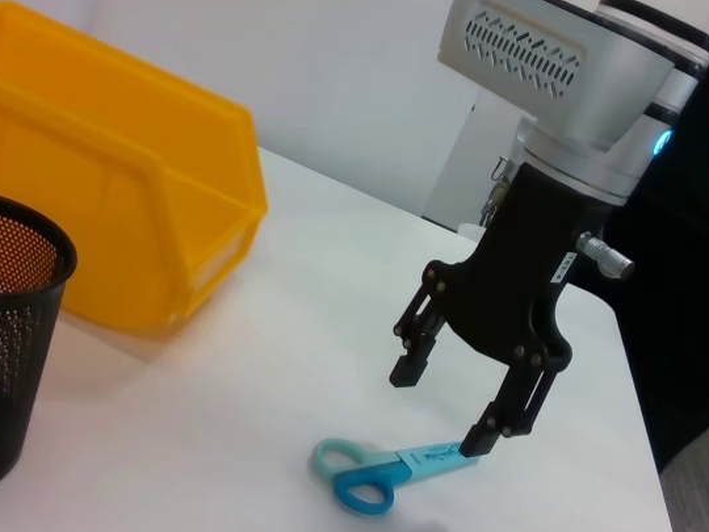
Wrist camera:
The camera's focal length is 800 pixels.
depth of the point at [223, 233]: 492 mm
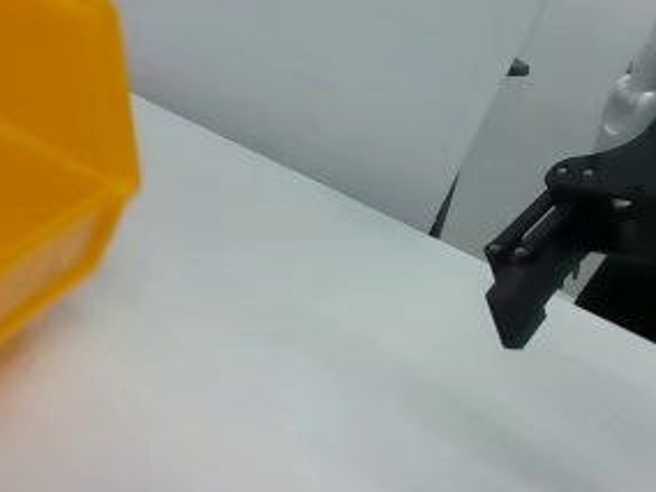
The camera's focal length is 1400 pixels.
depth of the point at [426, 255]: 777 mm
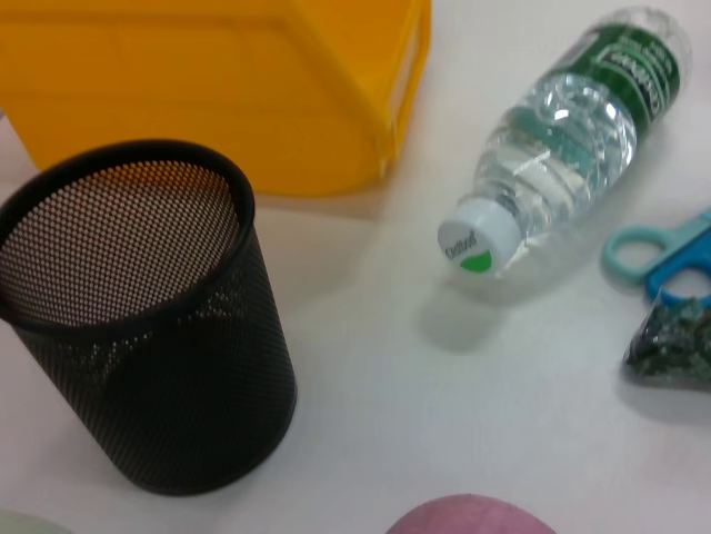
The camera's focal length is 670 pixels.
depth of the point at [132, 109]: 328 mm
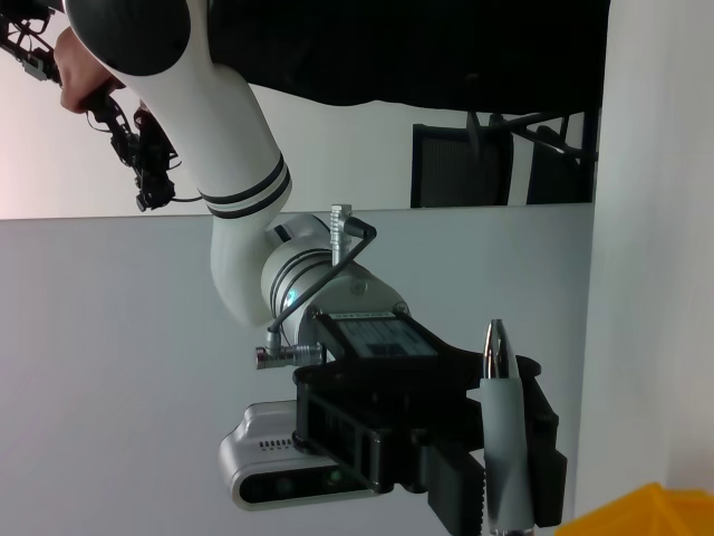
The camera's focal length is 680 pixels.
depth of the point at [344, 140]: 2468 mm
